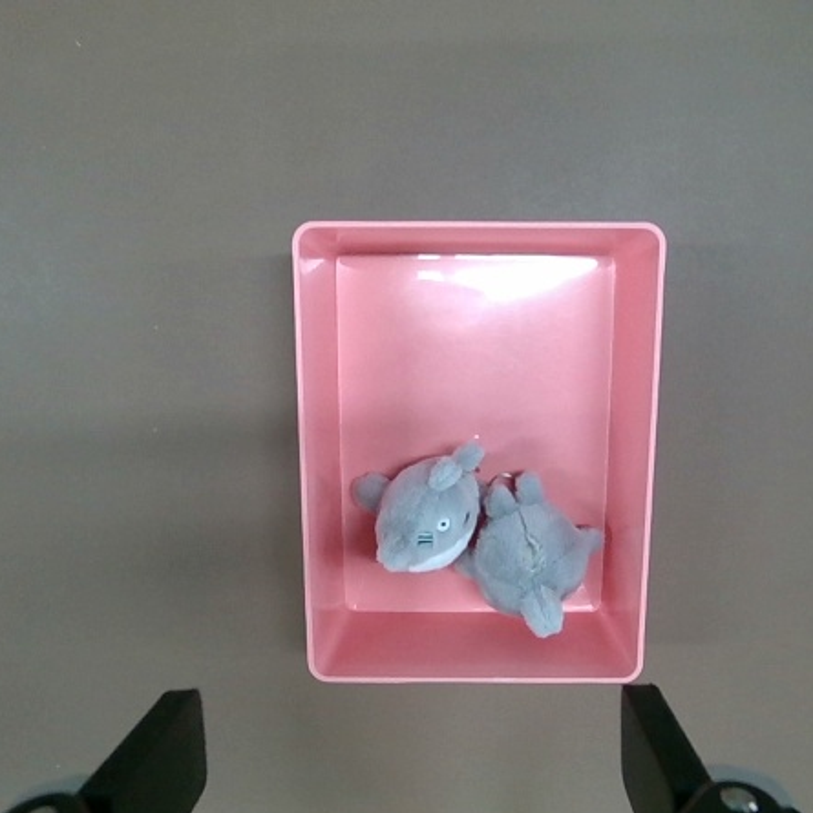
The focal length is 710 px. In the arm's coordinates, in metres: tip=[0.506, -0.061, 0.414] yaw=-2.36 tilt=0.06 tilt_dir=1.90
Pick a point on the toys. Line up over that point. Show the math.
Toys: at (528, 552)
Going straight down, the gripper lands at: (453, 428)
Error right in the image ≈ 0.056 m
Error up in the image ≈ -0.084 m
Image right, in the arm's axes = (cos(yaw), sin(yaw)) = (cos(-2.36), sin(-2.36)) = (-0.710, -0.704)
Image up, in the arm's axes = (-sin(yaw), cos(yaw)) = (0.704, -0.710)
Move = error right · image right + error up · image up = 0.056 · (-0.710, -0.704) + (-0.084) · (0.704, -0.710) = (-0.099, 0.020) m
New position = tip + move = (0.506, -0.061) + (-0.099, 0.020) = (0.407, -0.041) m
Distance to move = √((-0.099)² + 0.020²) = 0.101 m
Lined up before moving (within 0.02 m)? 0.101 ≥ 0.02, so no
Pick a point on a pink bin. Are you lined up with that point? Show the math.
Pink bin: at (327, 457)
Going straight down, the gripper lands at: (453, 428)
Error right in the image ≈ -0.096 m
Error up in the image ≈ -0.017 m
Image right, in the arm's axes = (cos(yaw), sin(yaw)) = (cos(-2.36), sin(-2.36)) = (-0.710, -0.704)
Image up, in the arm's axes = (-sin(yaw), cos(yaw)) = (0.704, -0.710)
Move = error right · image right + error up · image up = -0.096 · (-0.710, -0.704) + (-0.017) · (0.704, -0.710) = (0.056, 0.080) m
New position = tip + move = (0.506, -0.061) + (0.056, 0.080) = (0.562, 0.019) m
Distance to move = √(0.056² + 0.080²) = 0.098 m
Lined up (within 0.02 m)? 0.098 ≥ 0.02, so no
